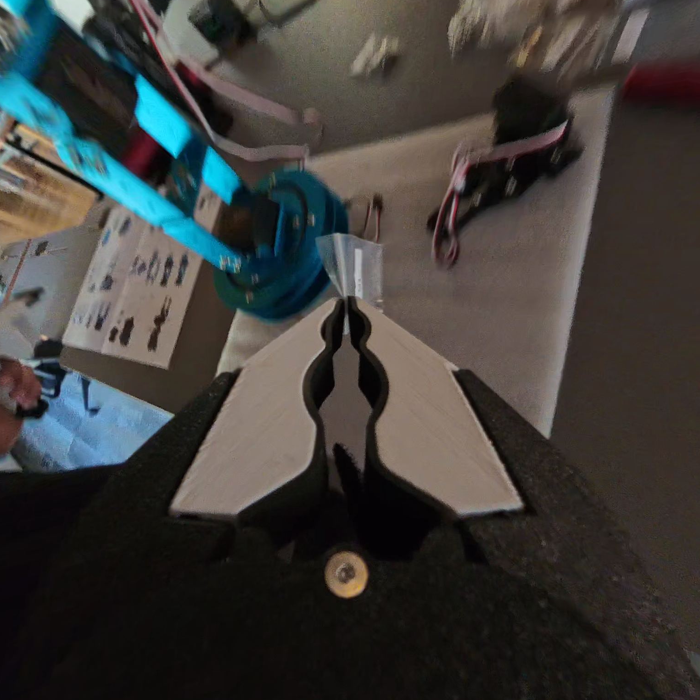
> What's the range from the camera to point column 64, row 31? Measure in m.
0.156
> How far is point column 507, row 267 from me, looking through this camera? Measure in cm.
23.8
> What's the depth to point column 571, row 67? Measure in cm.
24.8
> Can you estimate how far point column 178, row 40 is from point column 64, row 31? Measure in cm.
237.1
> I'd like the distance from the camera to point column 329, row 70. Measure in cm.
42.5
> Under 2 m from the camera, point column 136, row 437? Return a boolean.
false
